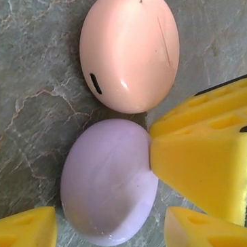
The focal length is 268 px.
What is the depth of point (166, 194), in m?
0.166
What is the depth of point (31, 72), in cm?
8.8
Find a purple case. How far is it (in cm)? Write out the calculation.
Position in the image: (106, 184)
Edge pixels: (91, 242), (128, 120)
Apparent size = sqrt((128 - 91)**2 + (242 - 120)**2) = 127 px
Real size ~ 4.7 cm
Depth = focal length * real size / apparent size = 268 * 4.7 / 127 = 9.9 cm
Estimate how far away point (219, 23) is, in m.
0.199
